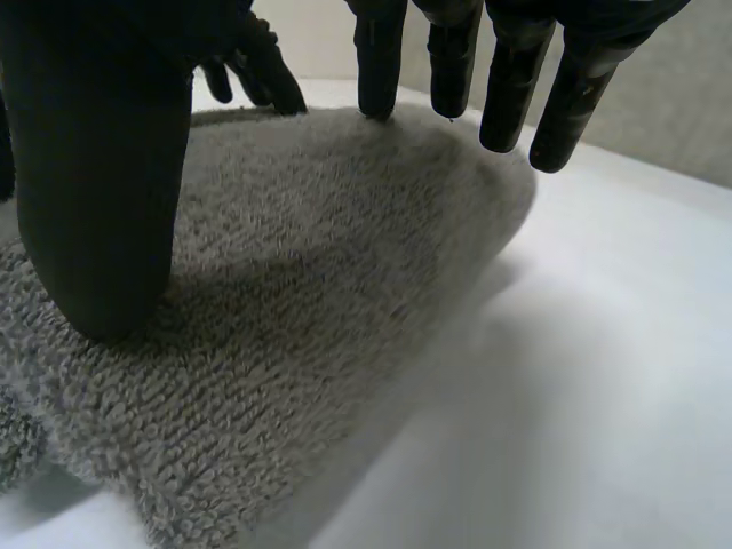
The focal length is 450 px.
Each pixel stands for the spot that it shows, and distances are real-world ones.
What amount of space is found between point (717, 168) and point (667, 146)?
61 millimetres

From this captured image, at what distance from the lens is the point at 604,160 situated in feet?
1.856

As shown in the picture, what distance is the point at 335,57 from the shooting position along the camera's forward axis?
2.691 feet

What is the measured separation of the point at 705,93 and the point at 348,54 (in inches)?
22.14

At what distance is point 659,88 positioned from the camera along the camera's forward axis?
1.825 ft

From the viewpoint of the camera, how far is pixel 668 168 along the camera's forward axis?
1.863 feet

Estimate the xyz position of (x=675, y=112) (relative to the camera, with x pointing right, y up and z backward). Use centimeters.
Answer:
(38.7, 19.5, -55.0)

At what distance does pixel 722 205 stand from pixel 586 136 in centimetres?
20.6

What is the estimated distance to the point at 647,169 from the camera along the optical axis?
1.824 ft

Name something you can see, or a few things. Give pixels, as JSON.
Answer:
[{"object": "towel", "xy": [310, 297]}]

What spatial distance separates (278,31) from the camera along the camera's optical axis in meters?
0.734

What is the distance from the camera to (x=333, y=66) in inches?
32.49

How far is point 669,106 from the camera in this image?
553 mm

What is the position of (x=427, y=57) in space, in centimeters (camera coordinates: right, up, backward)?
(11.7, 38.4, -80.8)

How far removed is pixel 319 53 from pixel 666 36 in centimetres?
52.3
